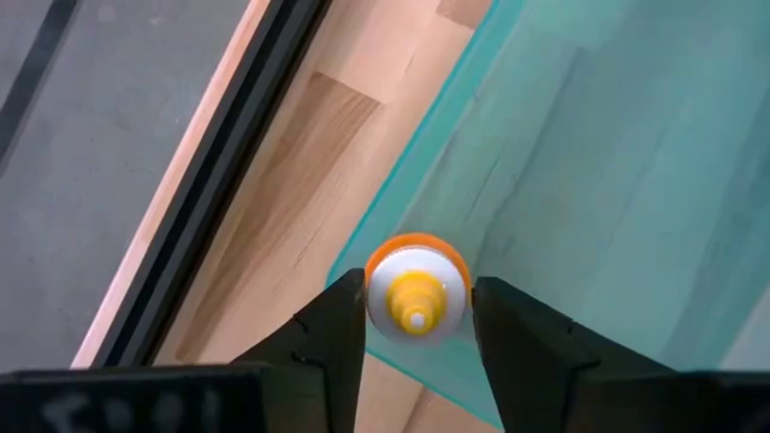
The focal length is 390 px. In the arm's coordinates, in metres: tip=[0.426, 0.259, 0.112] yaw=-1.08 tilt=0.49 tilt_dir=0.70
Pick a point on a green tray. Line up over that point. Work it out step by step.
Green tray: pixel (581, 167)
Spot straight below the gripper: (424, 288)
Gap right in the image ≈ 0.076 m
Gap up in the image ≈ 0.055 m
Image right, in the arm's axes = (cos(yaw), sin(yaw)) = (cos(-1.08), sin(-1.08)) = (0.471, -0.882)
Image up, in the arm's axes = (-sin(yaw), cos(yaw)) = (0.882, 0.471)
Move = gap right * image right + gap up * image up = 0.076 * (0.471, -0.882) + 0.055 * (0.882, 0.471) = (0.084, -0.041) m
Target = tip + move = (0.426, 0.259) + (0.084, -0.041) = (0.510, 0.218) m
Distance to move = sqrt(0.084^2 + (-0.041)^2) = 0.093 m
Lined up before the move (within 0.02 m)? 0.093 >= 0.02, so no
